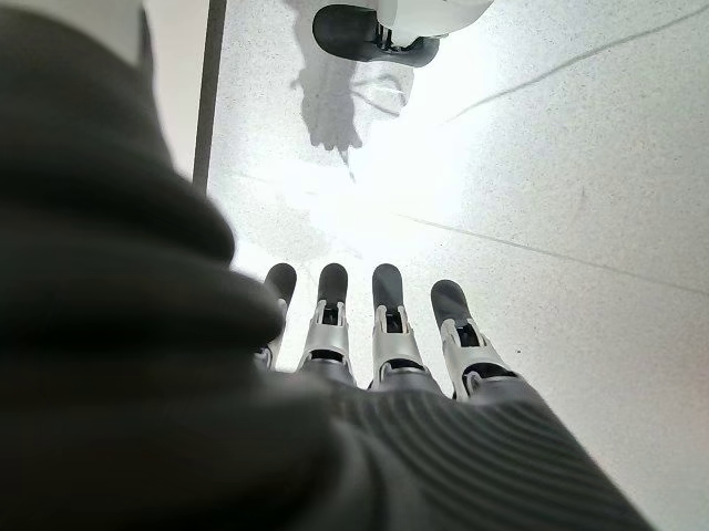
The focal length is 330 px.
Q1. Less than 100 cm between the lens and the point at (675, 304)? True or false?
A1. True

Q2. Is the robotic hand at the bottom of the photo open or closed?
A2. The hand appears to be open, with its four visible fingers extended.

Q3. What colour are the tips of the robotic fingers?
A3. Dark grey or black

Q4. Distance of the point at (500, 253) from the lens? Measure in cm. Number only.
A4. 57.5

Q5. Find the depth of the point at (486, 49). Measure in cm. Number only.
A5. 49.0

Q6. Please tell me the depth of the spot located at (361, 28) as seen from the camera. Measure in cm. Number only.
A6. 46.0

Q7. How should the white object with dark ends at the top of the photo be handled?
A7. As it appears to be a jointed mechanical part, it should be approached slowly and handled gently, without forcing its joints.

